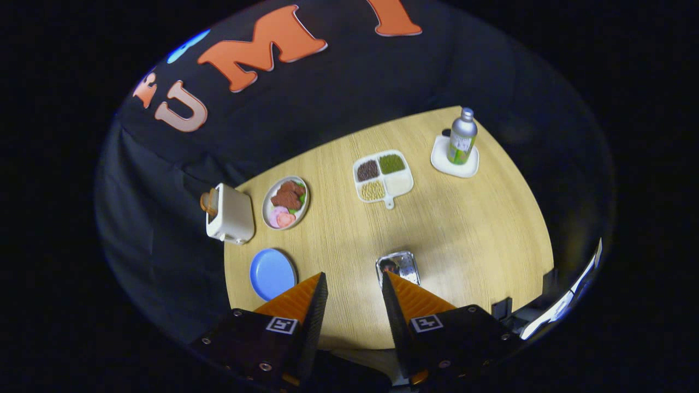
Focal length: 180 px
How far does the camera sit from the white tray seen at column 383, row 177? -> 47.5 cm
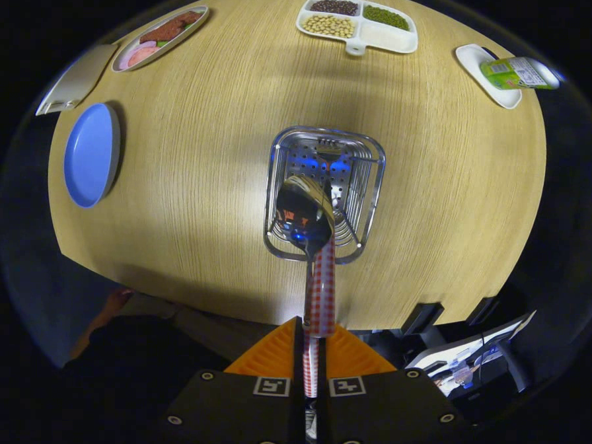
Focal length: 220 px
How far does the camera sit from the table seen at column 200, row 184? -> 25.0 cm
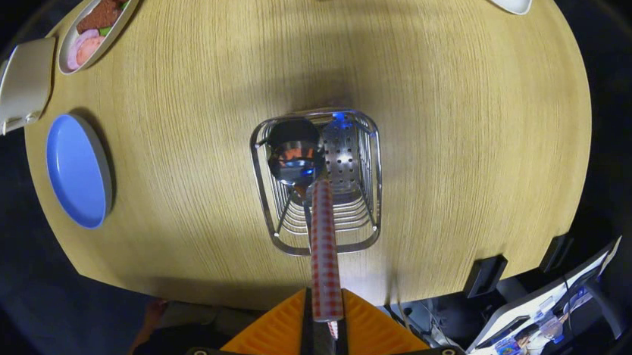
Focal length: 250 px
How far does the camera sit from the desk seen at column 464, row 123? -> 21.4 cm
